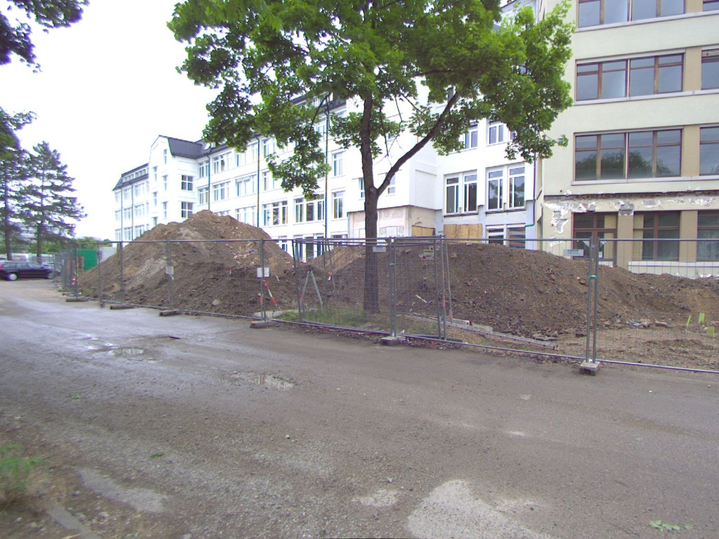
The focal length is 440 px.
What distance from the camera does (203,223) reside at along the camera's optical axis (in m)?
23.1

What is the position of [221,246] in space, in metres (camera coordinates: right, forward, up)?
(-6.83, 22.09, 1.07)

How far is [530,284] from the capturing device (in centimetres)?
1239

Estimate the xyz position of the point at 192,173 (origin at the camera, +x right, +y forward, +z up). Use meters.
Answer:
(-25.29, 68.01, 14.01)

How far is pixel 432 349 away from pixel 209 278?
9483 millimetres

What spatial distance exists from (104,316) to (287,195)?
134ft

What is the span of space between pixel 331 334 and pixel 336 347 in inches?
46.8

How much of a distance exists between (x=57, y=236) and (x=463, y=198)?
167 feet

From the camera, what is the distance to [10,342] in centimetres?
761

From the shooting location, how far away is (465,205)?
3438 centimetres

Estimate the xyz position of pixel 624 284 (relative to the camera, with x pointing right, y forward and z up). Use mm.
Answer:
(8747, 14340, -458)

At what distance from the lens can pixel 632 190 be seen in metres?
23.3

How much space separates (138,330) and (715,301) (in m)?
15.9

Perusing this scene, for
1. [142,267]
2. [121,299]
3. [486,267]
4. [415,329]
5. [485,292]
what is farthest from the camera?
[142,267]

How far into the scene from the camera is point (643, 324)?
11.9 m

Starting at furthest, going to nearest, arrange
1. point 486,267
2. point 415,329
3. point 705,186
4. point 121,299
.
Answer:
point 705,186 > point 121,299 > point 486,267 > point 415,329

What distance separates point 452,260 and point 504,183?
68.4ft

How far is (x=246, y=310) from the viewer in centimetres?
1269

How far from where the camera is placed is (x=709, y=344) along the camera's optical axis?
352 inches

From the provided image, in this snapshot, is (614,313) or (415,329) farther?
(614,313)

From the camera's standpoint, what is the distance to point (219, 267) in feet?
50.5

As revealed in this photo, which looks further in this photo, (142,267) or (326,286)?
(142,267)

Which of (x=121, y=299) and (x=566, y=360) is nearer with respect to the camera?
(x=566, y=360)
